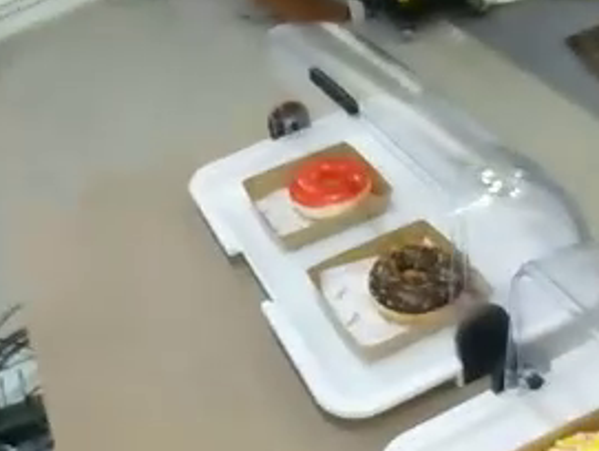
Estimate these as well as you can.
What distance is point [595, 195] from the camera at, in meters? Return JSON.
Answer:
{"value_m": 2.202}
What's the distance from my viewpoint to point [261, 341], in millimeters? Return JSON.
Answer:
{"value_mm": 793}
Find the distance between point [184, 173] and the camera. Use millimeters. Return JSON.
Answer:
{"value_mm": 1054}
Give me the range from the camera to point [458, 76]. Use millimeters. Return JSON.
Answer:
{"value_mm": 2817}
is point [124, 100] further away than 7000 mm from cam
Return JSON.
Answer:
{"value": false}
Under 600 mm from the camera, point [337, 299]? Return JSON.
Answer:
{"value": false}
